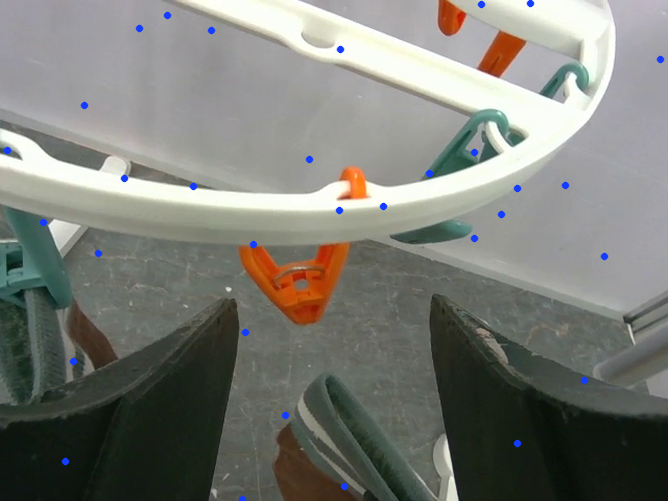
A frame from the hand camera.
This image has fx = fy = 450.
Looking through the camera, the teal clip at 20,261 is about 13 centimetres away.
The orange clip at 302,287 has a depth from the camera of 15 centimetres.
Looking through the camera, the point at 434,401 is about 56 centimetres away.
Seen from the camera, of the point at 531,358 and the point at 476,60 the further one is the point at 476,60.
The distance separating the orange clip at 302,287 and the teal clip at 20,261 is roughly 9 centimetres.
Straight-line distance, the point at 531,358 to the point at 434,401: 50 centimetres.
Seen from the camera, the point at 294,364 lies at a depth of 53 centimetres.
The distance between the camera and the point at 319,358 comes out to 54 centimetres.
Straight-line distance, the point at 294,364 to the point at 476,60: 40 centimetres.
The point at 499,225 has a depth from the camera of 66 centimetres.
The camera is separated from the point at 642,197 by 58 centimetres.
